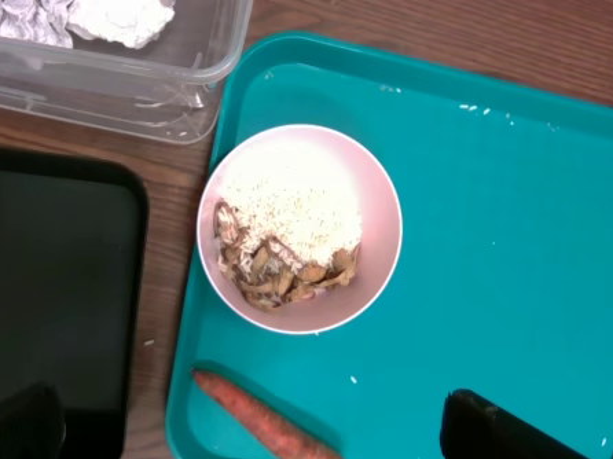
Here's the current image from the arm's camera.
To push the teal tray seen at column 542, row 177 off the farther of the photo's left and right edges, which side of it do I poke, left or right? Right.
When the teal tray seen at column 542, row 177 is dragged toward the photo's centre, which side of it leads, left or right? Left.
